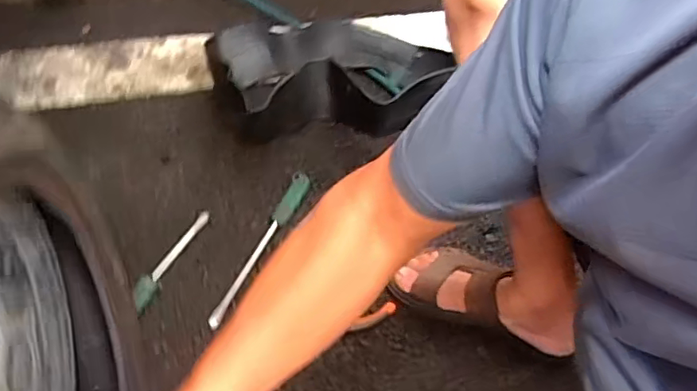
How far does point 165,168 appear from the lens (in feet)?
2.974

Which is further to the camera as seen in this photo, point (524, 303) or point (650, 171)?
point (524, 303)

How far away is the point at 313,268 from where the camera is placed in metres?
0.425

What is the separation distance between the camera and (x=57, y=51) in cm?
101.5

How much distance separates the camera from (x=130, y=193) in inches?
33.85

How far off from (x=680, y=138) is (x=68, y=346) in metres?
0.589

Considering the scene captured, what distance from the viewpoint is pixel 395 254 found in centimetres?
43.5

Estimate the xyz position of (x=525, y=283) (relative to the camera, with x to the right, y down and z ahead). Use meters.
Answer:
(0.206, 0.103, 0.677)

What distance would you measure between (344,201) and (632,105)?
0.224m

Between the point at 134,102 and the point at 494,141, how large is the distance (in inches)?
31.77

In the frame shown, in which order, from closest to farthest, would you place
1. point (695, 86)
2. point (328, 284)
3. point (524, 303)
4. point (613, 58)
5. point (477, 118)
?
point (695, 86) → point (613, 58) → point (477, 118) → point (328, 284) → point (524, 303)

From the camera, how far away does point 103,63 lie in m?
1.016

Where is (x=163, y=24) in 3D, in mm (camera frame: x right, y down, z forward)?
(-381, -353, 1197)

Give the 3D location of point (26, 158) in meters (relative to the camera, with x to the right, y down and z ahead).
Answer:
(-0.263, -0.030, 0.474)

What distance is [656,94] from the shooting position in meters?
0.240

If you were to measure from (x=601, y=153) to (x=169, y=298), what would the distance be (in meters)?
0.625

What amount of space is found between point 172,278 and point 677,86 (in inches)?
26.80

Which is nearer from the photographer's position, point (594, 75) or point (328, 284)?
point (594, 75)

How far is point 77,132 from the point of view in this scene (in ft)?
3.006

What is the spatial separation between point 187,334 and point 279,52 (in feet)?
1.732

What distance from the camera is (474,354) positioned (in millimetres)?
750

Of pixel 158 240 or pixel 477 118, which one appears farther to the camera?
pixel 158 240

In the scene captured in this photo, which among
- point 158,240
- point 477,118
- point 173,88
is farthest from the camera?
point 173,88
